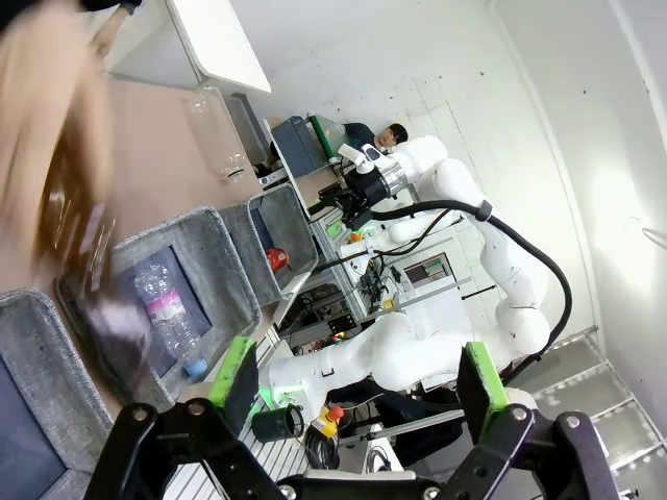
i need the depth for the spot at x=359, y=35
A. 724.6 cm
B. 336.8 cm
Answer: B
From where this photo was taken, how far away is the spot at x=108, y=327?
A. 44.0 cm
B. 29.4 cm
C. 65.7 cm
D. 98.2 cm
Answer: A
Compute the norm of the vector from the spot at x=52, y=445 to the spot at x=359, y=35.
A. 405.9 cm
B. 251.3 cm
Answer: A
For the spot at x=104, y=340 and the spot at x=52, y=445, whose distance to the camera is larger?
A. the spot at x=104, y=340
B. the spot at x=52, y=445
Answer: A
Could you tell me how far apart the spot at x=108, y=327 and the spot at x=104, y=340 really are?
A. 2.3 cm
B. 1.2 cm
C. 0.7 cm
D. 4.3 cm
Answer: A
